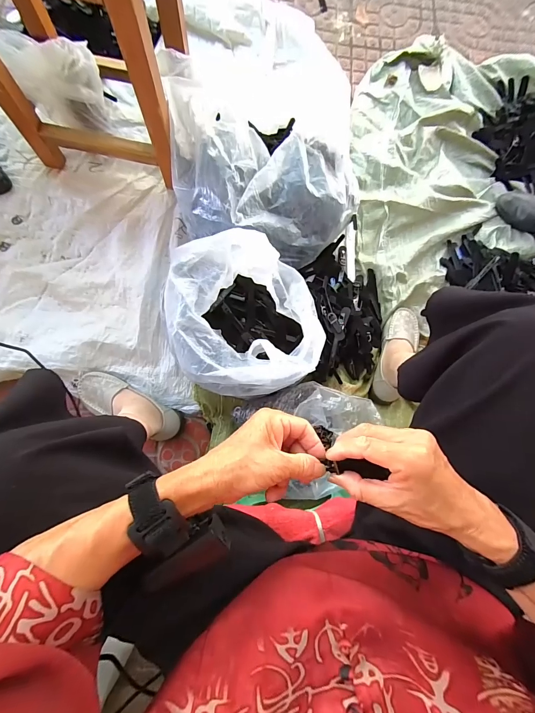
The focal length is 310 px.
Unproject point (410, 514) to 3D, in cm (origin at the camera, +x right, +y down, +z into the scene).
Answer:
(11.2, 12.3, 24.4)

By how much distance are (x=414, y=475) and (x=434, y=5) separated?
4.236 ft

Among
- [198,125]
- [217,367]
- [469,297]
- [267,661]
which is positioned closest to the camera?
[267,661]

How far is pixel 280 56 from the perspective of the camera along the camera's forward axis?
2.596ft

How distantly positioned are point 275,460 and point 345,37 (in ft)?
3.728

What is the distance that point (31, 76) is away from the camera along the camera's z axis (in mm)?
557

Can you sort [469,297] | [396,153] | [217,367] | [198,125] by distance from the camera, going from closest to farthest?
[469,297]
[217,367]
[198,125]
[396,153]

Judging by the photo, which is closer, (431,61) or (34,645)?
(34,645)

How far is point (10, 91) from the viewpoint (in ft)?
1.771

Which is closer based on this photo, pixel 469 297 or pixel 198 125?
pixel 469 297

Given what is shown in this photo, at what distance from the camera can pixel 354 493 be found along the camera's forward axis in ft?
0.841

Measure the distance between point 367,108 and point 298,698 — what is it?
1.080m

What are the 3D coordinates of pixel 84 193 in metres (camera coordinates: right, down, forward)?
(-0.408, -0.364, 0.694)

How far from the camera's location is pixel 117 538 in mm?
222

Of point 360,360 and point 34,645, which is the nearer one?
point 34,645

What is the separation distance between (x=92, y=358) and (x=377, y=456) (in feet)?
1.975

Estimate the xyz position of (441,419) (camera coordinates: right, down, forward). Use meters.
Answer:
(0.195, 0.070, 0.348)

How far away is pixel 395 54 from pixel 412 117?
0.172 m

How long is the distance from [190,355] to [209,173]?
336mm

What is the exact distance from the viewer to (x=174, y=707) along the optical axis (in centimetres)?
20.3

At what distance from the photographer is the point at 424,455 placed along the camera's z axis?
229mm

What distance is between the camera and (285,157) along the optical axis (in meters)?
0.595

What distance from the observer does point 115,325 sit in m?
0.652
